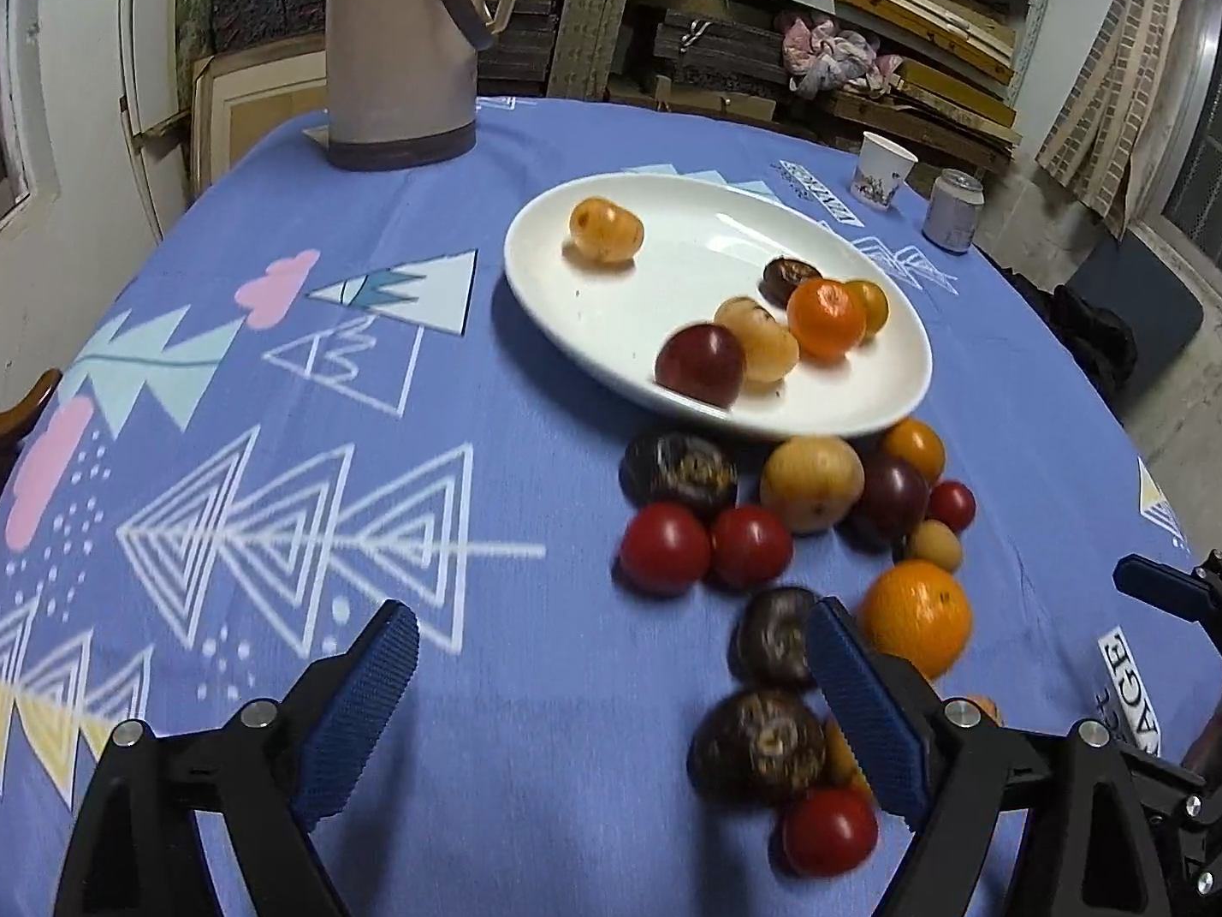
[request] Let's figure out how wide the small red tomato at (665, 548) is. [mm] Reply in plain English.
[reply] 31mm, roughly.
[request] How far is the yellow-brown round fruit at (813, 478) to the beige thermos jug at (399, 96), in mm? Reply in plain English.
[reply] roughly 455mm
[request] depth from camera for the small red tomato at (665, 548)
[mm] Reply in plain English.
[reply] Estimated at 174mm.
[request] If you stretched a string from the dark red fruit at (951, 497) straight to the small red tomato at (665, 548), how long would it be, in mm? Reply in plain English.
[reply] Somewhere around 151mm.
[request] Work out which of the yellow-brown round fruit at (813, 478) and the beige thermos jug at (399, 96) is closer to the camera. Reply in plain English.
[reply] the yellow-brown round fruit
